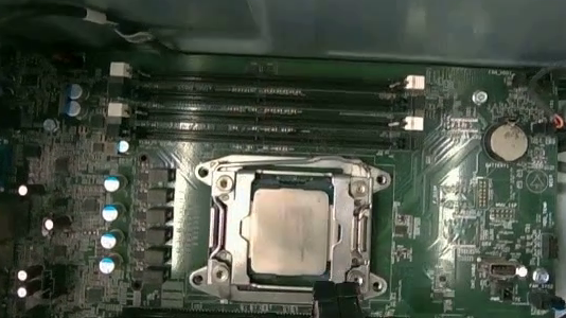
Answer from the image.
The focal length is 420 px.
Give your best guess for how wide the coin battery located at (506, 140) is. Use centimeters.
2.3 centimeters
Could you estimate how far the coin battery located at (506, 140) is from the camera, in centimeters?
Maybe 22.0 centimeters.
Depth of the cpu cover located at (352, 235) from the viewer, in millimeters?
215 millimeters from the camera.
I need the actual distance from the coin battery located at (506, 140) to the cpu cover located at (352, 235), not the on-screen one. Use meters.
Somewhere around 0.095 meters.
